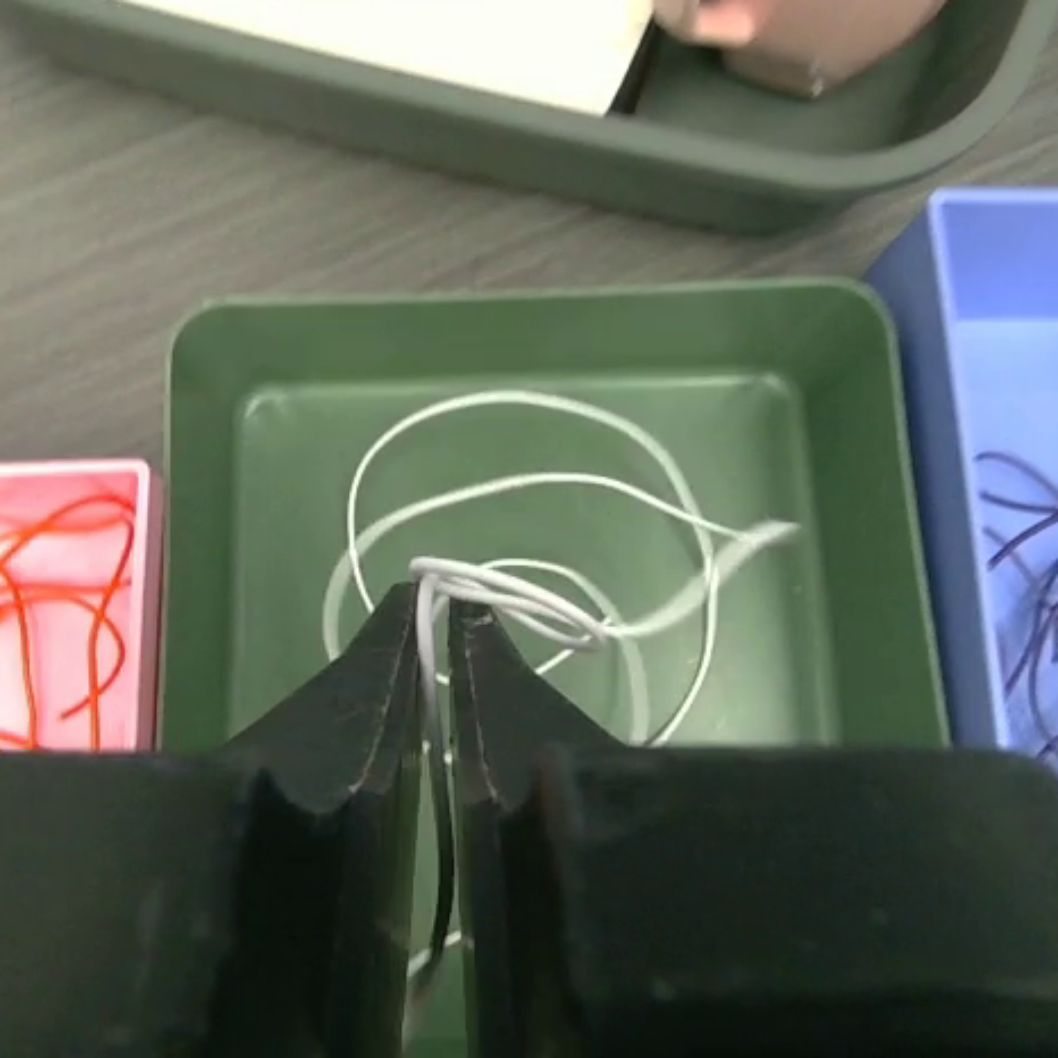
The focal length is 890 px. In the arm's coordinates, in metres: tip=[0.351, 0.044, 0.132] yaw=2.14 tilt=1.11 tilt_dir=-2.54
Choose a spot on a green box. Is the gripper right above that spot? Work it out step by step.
Green box: at (768, 387)
Where the gripper would land: (465, 664)
Error right in the image ≈ 0.093 m
Error up in the image ≈ 0.084 m
Image right, in the arm's axes = (cos(yaw), sin(yaw)) = (cos(2.14), sin(2.14)) = (-0.539, 0.842)
Image up, in the arm's axes = (-sin(yaw), cos(yaw)) = (-0.842, -0.539)
Move = error right * image right + error up * image up = 0.093 * (-0.539, 0.842) + 0.084 * (-0.842, -0.539) = (-0.121, 0.033) m
Goal = tip + move = (0.351, 0.044) + (-0.121, 0.033) = (0.230, 0.077) m
Distance to move = sqrt((-0.121)^2 + 0.033^2) = 0.125 m
Lined up (within 0.02 m)? 0.125 >= 0.02, so no
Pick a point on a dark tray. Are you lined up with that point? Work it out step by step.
Dark tray: at (727, 155)
Where the gripper would land: (465, 664)
Error right in the image ≈ 0.071 m
Error up in the image ≈ 0.126 m
Image right, in the arm's axes = (cos(yaw), sin(yaw)) = (cos(2.14), sin(2.14)) = (-0.539, 0.842)
Image up, in the arm's axes = (-sin(yaw), cos(yaw)) = (-0.842, -0.539)
Move = error right * image right + error up * image up = 0.071 * (-0.539, 0.842) + 0.126 * (-0.842, -0.539) = (-0.144, -0.008) m
Goal = tip + move = (0.351, 0.044) + (-0.144, -0.008) = (0.207, 0.036) m
Distance to move = sqrt((-0.144)^2 + (-0.008)^2) = 0.144 m
Lined up (within 0.02 m)? 0.144 >= 0.02, so no
